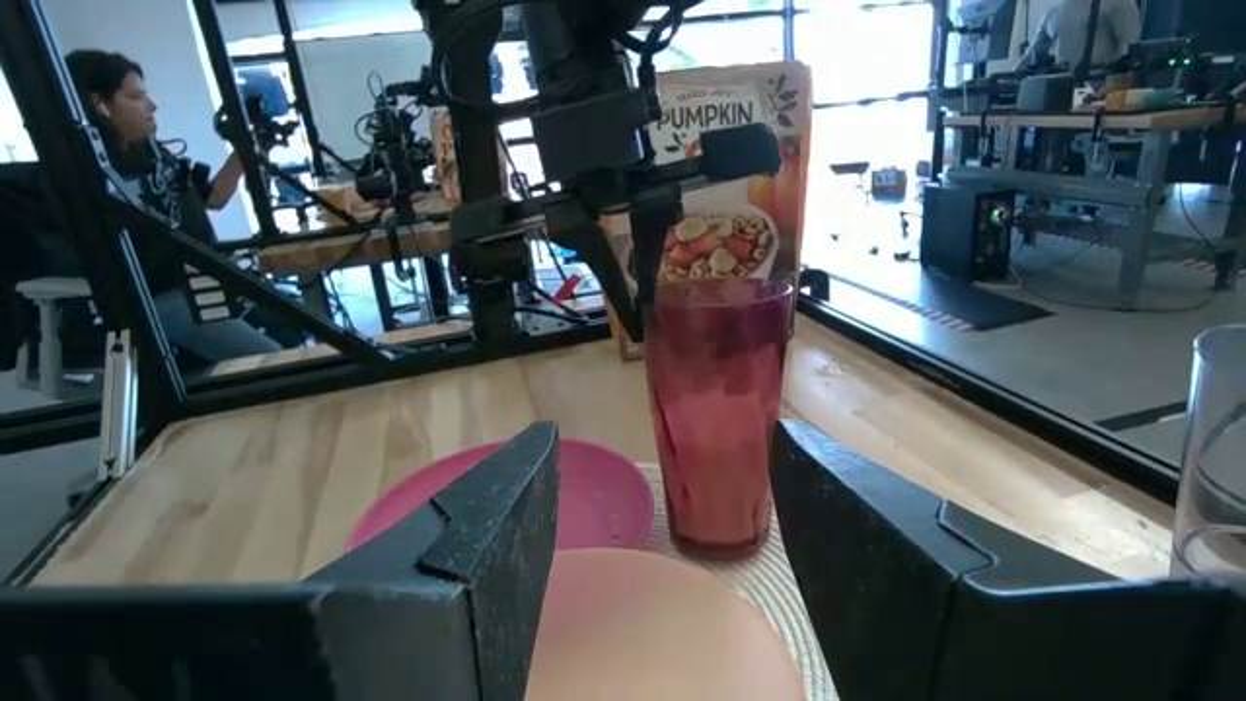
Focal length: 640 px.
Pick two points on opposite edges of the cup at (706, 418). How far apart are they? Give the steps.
True span ≈ 7.0 cm
Edges: (653, 418), (777, 418)
Span in pixels = 777 − 653 = 124 px
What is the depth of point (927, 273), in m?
3.62
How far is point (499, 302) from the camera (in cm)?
76.1
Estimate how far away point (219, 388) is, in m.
0.72
